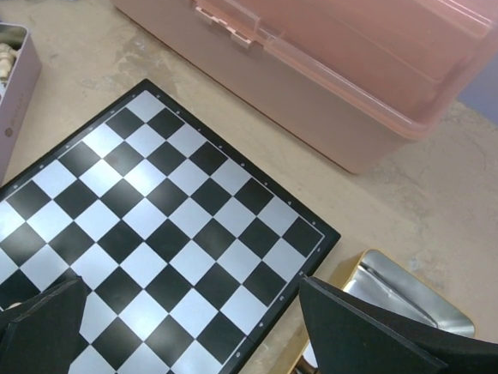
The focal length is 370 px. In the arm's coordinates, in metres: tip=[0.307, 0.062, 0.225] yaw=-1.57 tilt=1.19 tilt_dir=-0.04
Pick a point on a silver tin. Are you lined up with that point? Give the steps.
Silver tin: at (4, 109)
Where the gripper would land if it went straight down: (172, 331)
Error right in the image: about -0.175 m
Error up in the image: about 0.208 m
Image right, in the arm's axes = (cos(yaw), sin(yaw)) = (cos(-1.57), sin(-1.57)) = (0.001, -1.000)
Image up, in the arm's axes = (-sin(yaw), cos(yaw)) = (1.000, 0.001)
Move = error right * image right + error up * image up = -0.175 * (0.001, -1.000) + 0.208 * (1.000, 0.001) = (0.208, 0.175) m
Target = tip + move = (0.307, 0.062) + (0.208, 0.175) = (0.515, 0.237) m
Length of the move = sqrt(0.208^2 + 0.175^2) = 0.272 m
Lined up (within 0.02 m)? 0.272 >= 0.02, so no
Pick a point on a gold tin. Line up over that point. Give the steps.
Gold tin: at (385, 297)
Where the gripper would land if it went straight down: (172, 331)
Error right in the image: about 0.208 m
Error up in the image: about 0.030 m
Image right, in the arm's axes = (cos(yaw), sin(yaw)) = (cos(-1.57), sin(-1.57)) = (0.001, -1.000)
Image up, in the arm's axes = (-sin(yaw), cos(yaw)) = (1.000, 0.001)
Move = error right * image right + error up * image up = 0.208 * (0.001, -1.000) + 0.030 * (1.000, 0.001) = (0.030, -0.208) m
Target = tip + move = (0.307, 0.062) + (0.030, -0.208) = (0.337, -0.146) m
Length of the move = sqrt(0.030^2 + (-0.208)^2) = 0.210 m
Already lined up (within 0.02 m)? 0.210 >= 0.02, so no
